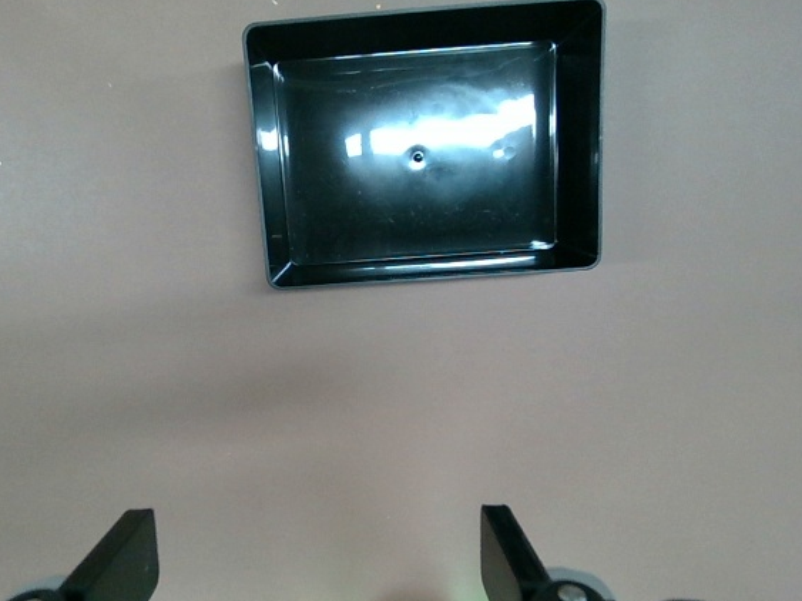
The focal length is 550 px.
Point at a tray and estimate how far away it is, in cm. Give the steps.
Pixel: (429, 140)
Endpoints: (257, 154), (599, 131)
Size in the image = sqrt((599 - 257)^2 + (154 - 131)^2) = 343 px
Actual size: about 34.3 cm
Distance = focal length * actual size / size in the image = 550 * 34.3 / 343 = 55.0 cm
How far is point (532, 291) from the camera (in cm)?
63.0
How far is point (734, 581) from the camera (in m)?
0.701
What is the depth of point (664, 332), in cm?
63.5
